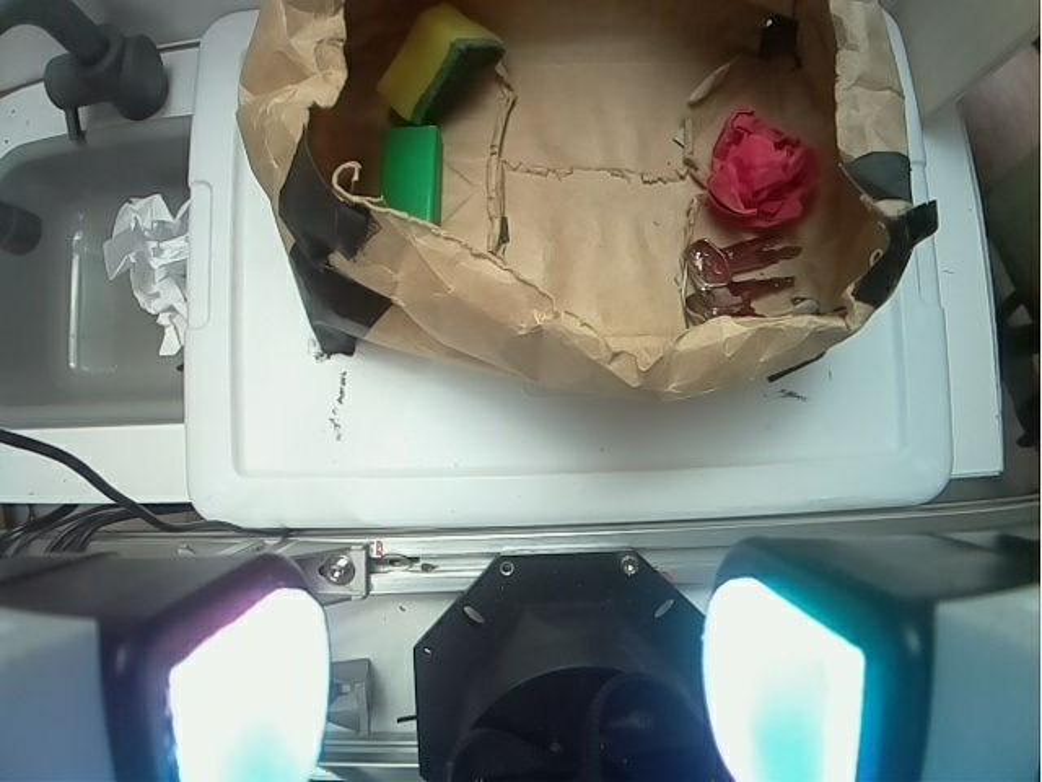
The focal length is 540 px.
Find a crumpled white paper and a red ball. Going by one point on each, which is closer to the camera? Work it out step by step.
Crumpled white paper: pixel (148, 251), depth ≈ 31.2 cm
Red ball: pixel (761, 171), depth ≈ 23.7 cm
Comparison: 23.7 < 31.2
Closer to the camera: red ball
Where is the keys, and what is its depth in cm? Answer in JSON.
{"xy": [749, 284], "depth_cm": 27.1}
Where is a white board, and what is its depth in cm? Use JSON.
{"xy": [554, 448], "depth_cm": 27.5}
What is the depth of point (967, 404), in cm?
27.0
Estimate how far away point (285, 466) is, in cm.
27.9
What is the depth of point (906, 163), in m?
0.172
